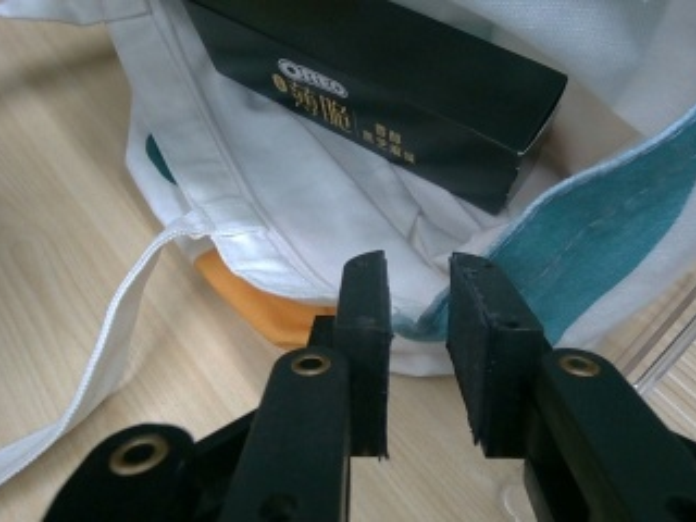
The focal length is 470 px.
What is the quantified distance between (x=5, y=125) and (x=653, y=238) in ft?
1.107

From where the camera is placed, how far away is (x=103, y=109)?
29.1 cm

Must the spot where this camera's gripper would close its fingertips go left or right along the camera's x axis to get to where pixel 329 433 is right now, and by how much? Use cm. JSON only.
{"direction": "left", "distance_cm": 1.8}

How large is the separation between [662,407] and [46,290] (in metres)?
0.286

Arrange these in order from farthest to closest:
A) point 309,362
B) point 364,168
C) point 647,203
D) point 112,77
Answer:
point 112,77 > point 364,168 > point 647,203 > point 309,362

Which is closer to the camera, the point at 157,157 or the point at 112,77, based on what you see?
the point at 157,157

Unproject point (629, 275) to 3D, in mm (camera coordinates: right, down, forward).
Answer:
(79, 4, 126)

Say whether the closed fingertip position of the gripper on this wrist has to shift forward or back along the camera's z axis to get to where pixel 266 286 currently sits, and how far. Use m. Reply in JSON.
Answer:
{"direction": "forward", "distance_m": 0.075}

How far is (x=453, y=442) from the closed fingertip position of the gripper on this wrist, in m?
0.109

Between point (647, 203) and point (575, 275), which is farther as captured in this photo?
point (575, 275)

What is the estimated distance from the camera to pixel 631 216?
0.354 feet

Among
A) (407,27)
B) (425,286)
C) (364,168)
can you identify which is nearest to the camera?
(425,286)

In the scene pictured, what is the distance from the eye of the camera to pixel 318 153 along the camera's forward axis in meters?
0.237

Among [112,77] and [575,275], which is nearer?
[575,275]

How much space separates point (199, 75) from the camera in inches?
11.13

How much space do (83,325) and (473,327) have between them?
0.670ft

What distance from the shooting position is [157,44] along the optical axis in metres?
0.287

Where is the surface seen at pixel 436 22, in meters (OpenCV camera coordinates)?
(0.042, -0.113, 0.220)

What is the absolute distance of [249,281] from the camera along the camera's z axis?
7.45 inches

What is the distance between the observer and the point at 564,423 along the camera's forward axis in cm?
6.0

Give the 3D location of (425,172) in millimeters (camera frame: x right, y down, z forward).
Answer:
(40, -45, 241)

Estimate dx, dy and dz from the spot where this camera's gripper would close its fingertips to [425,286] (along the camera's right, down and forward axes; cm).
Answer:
(1.5, 0.4, 7.8)

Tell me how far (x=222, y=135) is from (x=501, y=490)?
0.218m

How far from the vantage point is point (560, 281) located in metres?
0.129

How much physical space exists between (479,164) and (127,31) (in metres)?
0.227

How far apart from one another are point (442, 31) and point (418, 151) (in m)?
0.056

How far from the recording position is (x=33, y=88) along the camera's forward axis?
30.3cm
